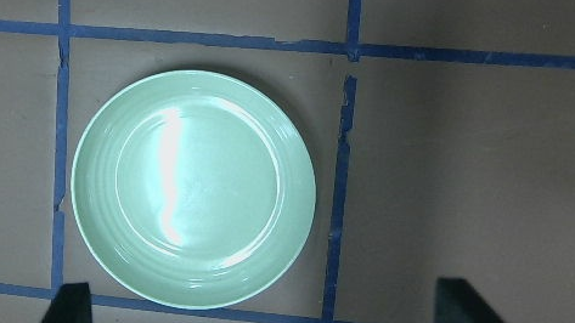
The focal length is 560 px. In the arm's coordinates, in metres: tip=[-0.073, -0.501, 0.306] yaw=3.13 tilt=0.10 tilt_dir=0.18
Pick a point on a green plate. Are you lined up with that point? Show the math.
Green plate: at (193, 186)
Going straight down, the gripper lands at: (267, 114)
Error right in the picture: about -0.063 m
Error up in the picture: about -0.064 m
Picture right, in the arm's axes = (cos(yaw), sin(yaw)) = (cos(3.13), sin(3.13)) = (-1.000, 0.012)
Picture up, in the arm's axes = (-sin(yaw), cos(yaw)) = (-0.012, -1.000)
Move = error right * picture right + error up * picture up = -0.063 * (-1.000, 0.012) + (-0.064) * (-0.012, -1.000) = (0.064, 0.063) m
Target = tip + move = (-0.073, -0.501) + (0.064, 0.063) = (-0.009, -0.438) m
Distance to move = sqrt(0.064^2 + 0.063^2) = 0.090 m
Lined up (within 0.02 m)? 0.090 >= 0.02, so no
